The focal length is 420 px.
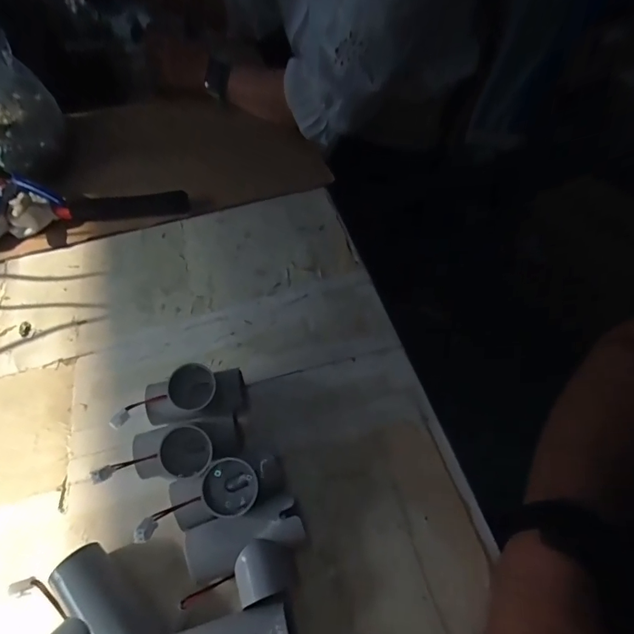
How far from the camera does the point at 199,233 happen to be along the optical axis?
484 mm

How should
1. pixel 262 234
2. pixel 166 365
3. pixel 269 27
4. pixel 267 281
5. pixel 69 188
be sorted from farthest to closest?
pixel 269 27 → pixel 69 188 → pixel 262 234 → pixel 267 281 → pixel 166 365

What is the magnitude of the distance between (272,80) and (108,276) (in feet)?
1.171

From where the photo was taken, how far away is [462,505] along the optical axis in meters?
0.303

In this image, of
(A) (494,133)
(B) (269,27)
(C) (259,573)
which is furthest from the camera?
(B) (269,27)

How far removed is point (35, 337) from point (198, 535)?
26.7 centimetres

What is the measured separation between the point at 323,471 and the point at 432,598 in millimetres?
105

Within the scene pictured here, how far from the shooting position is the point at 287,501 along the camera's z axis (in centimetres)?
27.9

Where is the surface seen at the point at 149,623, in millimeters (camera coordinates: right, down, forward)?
(-99, 182, 252)

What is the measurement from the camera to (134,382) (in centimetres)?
37.4

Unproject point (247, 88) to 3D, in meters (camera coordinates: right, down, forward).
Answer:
(-0.099, -0.327, 0.606)

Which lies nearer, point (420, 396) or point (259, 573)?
point (259, 573)

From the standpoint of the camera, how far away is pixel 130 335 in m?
0.407

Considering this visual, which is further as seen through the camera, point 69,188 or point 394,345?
point 69,188

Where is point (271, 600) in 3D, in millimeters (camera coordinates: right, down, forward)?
(-27, 166, 249)

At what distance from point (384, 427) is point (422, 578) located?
0.104 m

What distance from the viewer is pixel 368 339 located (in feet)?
1.277

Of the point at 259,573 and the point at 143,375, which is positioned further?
the point at 143,375

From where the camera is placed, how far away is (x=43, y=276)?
458 millimetres

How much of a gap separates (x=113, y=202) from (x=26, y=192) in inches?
4.02

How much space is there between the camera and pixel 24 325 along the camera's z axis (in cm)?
41.3

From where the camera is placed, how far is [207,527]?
0.884 feet

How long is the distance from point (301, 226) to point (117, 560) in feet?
1.170
